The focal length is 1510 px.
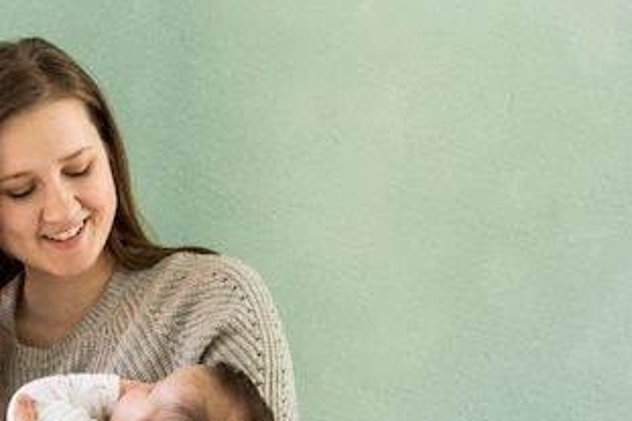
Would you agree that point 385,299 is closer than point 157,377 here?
No

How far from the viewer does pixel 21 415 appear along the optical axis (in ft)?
5.50

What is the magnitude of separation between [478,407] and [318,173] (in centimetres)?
42

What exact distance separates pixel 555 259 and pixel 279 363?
573 millimetres

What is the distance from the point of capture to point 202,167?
88.6 inches

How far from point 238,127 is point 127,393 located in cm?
65

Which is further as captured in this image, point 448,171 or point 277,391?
point 448,171

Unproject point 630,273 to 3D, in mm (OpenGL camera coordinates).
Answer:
(465, -93, -2241)

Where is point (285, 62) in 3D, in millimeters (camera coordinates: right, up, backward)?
(-45, 219, -2251)

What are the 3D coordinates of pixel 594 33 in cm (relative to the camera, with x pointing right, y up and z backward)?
(41, 26, -224)

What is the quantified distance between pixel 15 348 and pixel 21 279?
0.13 m

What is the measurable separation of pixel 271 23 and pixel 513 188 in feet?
1.42

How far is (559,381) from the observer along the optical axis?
7.35 ft

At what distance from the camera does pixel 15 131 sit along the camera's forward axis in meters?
1.87

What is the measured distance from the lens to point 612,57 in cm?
224

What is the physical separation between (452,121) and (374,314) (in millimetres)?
308

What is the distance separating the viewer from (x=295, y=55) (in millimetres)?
2251

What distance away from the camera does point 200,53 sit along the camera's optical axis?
2248mm

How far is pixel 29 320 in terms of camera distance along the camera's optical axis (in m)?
2.01

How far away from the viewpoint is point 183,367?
5.80 ft
